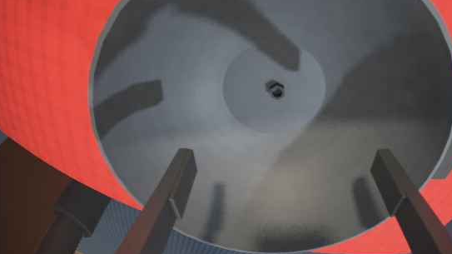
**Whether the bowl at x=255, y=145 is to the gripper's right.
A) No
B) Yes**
A) No

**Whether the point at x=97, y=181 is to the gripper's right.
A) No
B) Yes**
A) No

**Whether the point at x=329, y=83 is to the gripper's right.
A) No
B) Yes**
B) Yes

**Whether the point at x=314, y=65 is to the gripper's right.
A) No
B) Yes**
B) Yes

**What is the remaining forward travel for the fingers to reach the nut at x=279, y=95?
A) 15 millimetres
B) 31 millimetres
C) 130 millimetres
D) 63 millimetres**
D) 63 millimetres

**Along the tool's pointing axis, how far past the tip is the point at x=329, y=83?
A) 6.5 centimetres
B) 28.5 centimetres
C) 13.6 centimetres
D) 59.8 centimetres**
A) 6.5 centimetres

